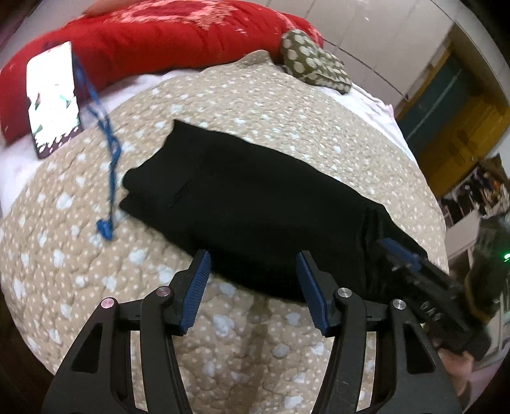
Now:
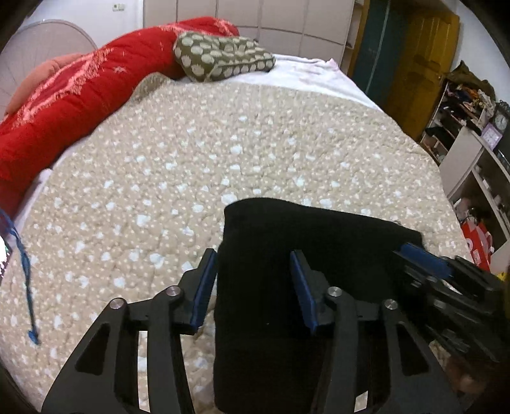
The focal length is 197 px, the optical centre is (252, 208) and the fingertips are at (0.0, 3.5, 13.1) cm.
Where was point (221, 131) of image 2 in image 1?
[325, 130]
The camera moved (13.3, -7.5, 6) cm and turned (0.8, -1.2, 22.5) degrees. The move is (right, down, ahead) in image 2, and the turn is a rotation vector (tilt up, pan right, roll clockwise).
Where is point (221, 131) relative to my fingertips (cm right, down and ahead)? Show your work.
Same point in image 1: (325, 130)
Lens distortion: too large to triangulate
Depth by eye ≈ 29.8 cm
Right of the camera ≈ -5.0 cm
Down from the camera ≈ -12.5 cm
From the fingertips = (right, down, depth) − fingertips = (-5.0, -12.5, 29.8) − (0.0, 3.5, 13.1) = (-5.0, -16.0, 16.7) cm
Between the fingers? no
